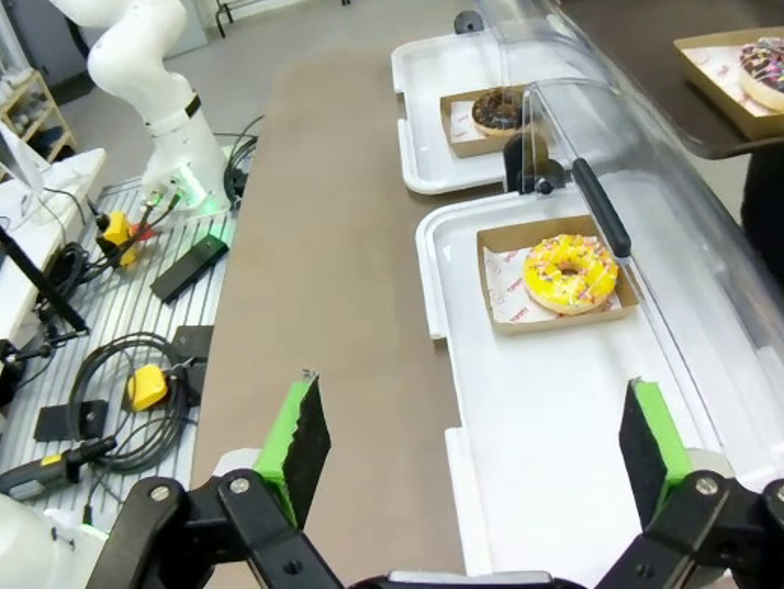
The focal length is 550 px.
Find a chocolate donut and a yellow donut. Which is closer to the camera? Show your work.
Chocolate donut: at (497, 111), depth ≈ 76.5 cm
Yellow donut: at (571, 270), depth ≈ 53.9 cm
Compare the depths: 53.9 < 76.5
Closer to the camera: yellow donut
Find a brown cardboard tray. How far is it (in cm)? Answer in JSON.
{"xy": [516, 236], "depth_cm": 59.3}
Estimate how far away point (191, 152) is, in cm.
95.1
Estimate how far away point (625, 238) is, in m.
0.329
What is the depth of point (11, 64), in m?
3.311
